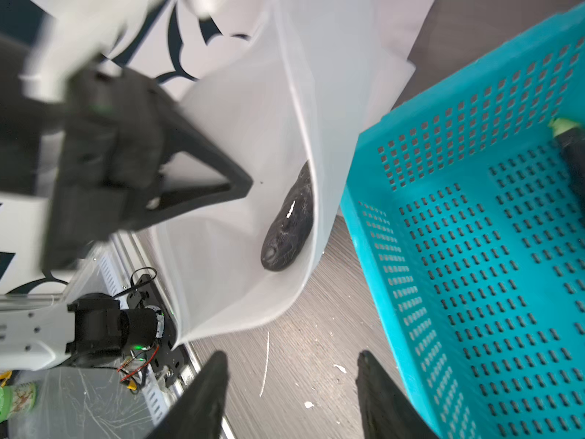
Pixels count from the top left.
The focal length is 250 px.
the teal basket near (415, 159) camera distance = 25.8 cm
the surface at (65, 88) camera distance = 9.8 cm
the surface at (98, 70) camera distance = 11.0 cm
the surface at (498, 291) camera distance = 23.9 cm
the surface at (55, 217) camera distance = 8.6 cm
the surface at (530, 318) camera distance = 22.5 cm
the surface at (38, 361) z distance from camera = 29.6 cm
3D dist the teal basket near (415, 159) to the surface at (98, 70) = 26.2 cm
